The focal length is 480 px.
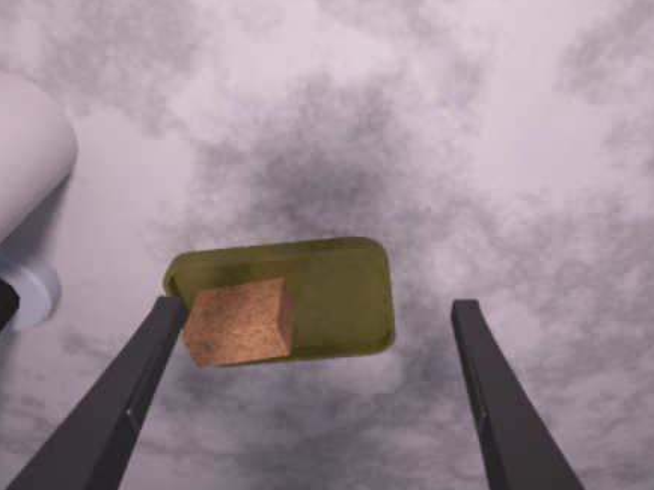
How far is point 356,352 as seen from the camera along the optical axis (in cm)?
42.8

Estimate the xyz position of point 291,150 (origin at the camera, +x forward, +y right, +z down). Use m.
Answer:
(0.322, -0.024, -0.065)

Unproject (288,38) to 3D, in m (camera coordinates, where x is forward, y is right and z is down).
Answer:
(0.276, -0.023, -0.122)

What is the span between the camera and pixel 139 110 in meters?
0.31

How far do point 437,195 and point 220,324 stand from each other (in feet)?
0.61

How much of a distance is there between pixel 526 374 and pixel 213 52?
0.40 meters

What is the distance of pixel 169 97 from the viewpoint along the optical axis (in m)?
0.30

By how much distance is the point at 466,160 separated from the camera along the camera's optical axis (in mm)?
320

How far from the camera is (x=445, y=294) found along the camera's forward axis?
399 millimetres

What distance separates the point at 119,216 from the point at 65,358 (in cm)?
18.6

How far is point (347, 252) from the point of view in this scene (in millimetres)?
356

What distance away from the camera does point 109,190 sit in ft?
1.15

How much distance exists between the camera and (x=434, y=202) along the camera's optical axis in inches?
13.50
